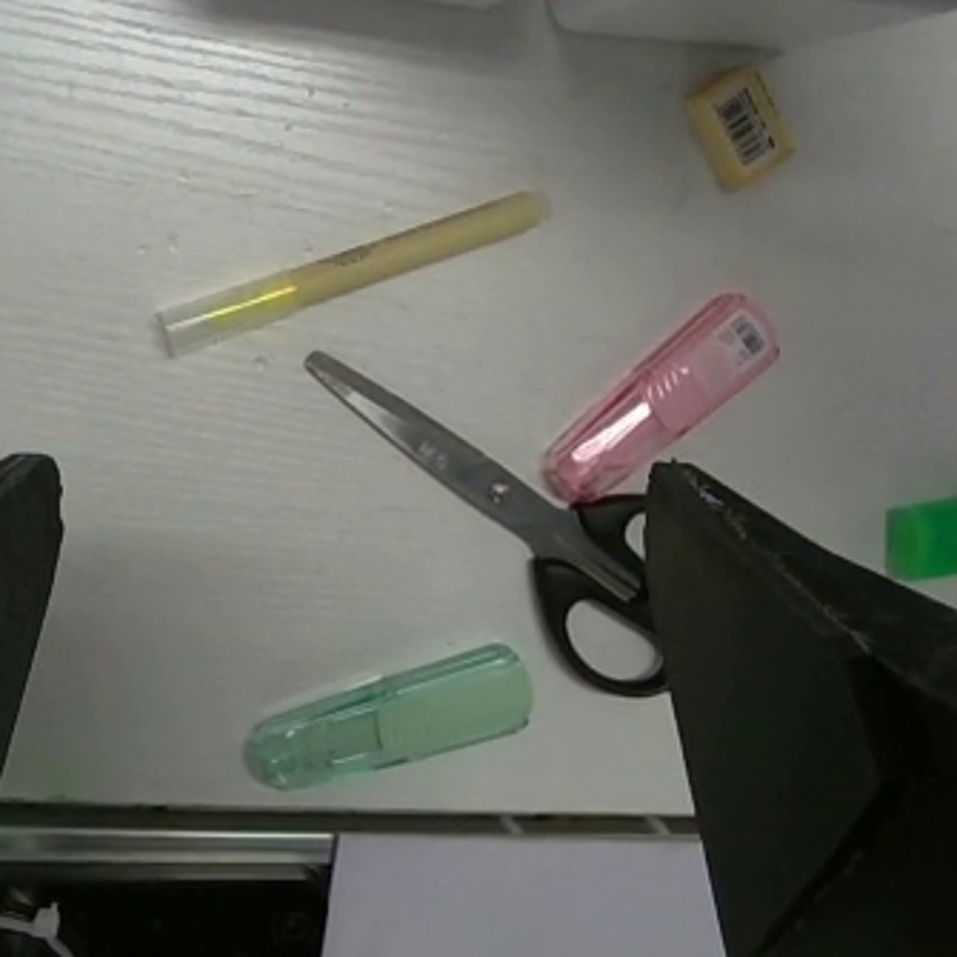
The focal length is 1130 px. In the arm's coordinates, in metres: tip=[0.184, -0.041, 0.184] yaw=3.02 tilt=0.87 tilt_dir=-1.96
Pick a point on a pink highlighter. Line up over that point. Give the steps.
Pink highlighter: at (724, 349)
Going straight down, the gripper lands at: (185, 381)
Offset right in the picture: about 0.165 m
Offset up in the picture: about 0.008 m
Picture right, in the arm's axes = (cos(yaw), sin(yaw)) = (cos(3.02), sin(3.02)) = (-0.993, 0.121)
Picture up, in the arm's axes = (-sin(yaw), cos(yaw)) = (-0.121, -0.993)
Move = offset right * picture right + offset up * picture up = 0.165 * (-0.993, 0.121) + 0.008 * (-0.121, -0.993) = (-0.165, 0.012) m
New position = tip + move = (0.184, -0.041) + (-0.165, 0.012) = (0.019, -0.029) m
Distance to move = sqrt((-0.165)^2 + 0.012^2) = 0.165 m
Lined up before the move (within 0.02 m)? 0.165 >= 0.02, so no
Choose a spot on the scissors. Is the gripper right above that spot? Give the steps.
Scissors: at (589, 564)
Going straight down, the gripper lands at: (185, 381)
Offset right in the picture: about 0.125 m
Offset up in the picture: about -0.060 m
Picture right, in the arm's axes = (cos(yaw), sin(yaw)) = (cos(3.02), sin(3.02)) = (-0.993, 0.121)
Picture up, in the arm's axes = (-sin(yaw), cos(yaw)) = (-0.121, -0.993)
Move = offset right * picture right + offset up * picture up = 0.125 * (-0.993, 0.121) + (-0.060) * (-0.121, -0.993) = (-0.117, 0.075) m
New position = tip + move = (0.184, -0.041) + (-0.117, 0.075) = (0.067, 0.034) m
Distance to move = sqrt((-0.117)^2 + 0.075^2) = 0.139 m
Lined up (within 0.02 m)? 0.139 >= 0.02, so no
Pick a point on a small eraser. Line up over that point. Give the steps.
Small eraser: at (741, 132)
Going straight down, the gripper lands at: (185, 381)
Offset right in the picture: about 0.168 m
Offset up in the picture: about 0.075 m
Picture right, in the arm's axes = (cos(yaw), sin(yaw)) = (cos(3.02), sin(3.02)) = (-0.993, 0.121)
Picture up, in the arm's axes = (-sin(yaw), cos(yaw)) = (-0.121, -0.993)
Move = offset right * picture right + offset up * picture up = 0.168 * (-0.993, 0.121) + 0.075 * (-0.121, -0.993) = (-0.176, -0.054) m
New position = tip + move = (0.184, -0.041) + (-0.176, -0.054) = (0.008, -0.095) m
Distance to move = sqrt((-0.176)^2 + (-0.054)^2) = 0.184 m
Lined up before the move (within 0.02 m)? 0.184 >= 0.02, so no
